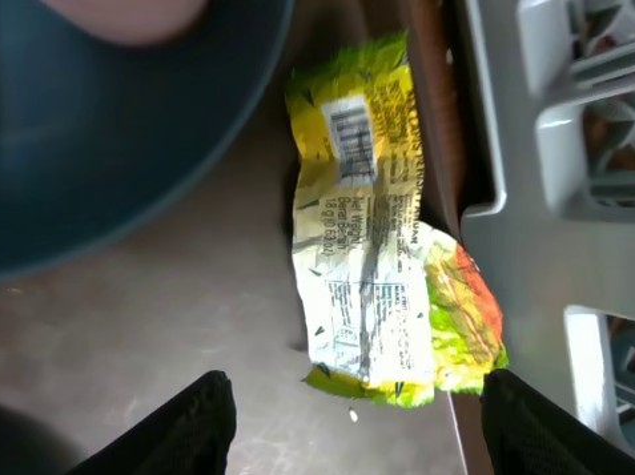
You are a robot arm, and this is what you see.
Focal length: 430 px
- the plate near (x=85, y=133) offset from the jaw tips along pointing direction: 79 mm
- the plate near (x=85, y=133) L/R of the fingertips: left
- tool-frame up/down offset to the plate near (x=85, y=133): 40 mm up
